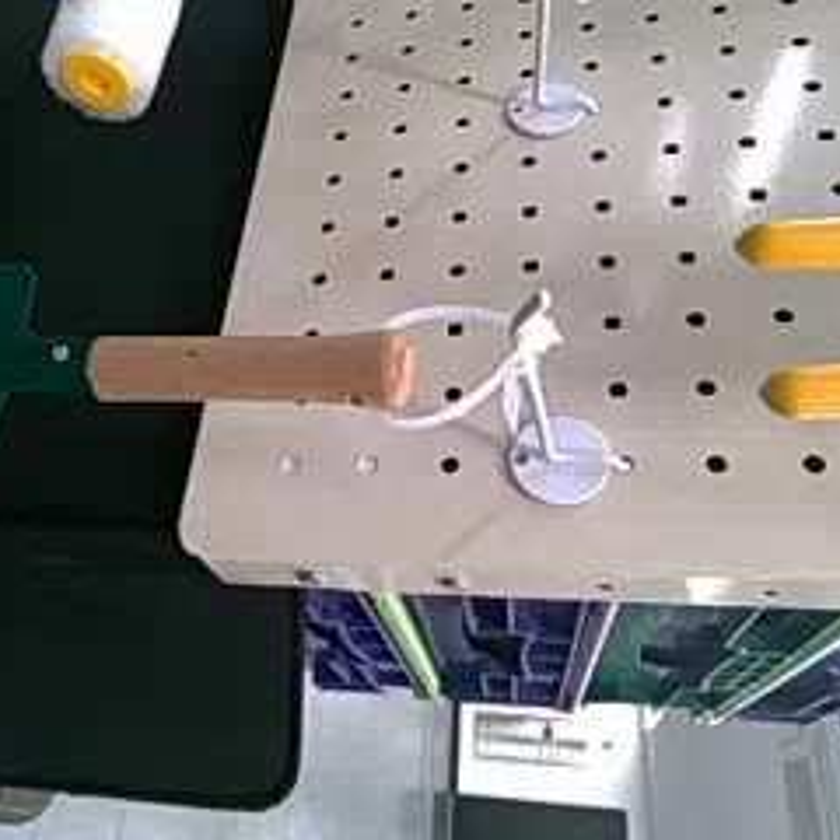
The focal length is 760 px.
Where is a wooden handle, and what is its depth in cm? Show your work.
Position in the image: (246, 369)
Opposite edges: (252, 337), (252, 400)
Size in pixels = 400 - 337 = 63 px
True size: about 1.6 cm
Distance from the camera = focal length * true size / size in pixels = 760 * 1.6 / 63 = 19.3 cm
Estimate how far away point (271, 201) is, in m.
0.35
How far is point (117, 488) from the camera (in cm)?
31.7
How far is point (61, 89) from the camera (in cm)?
29.7
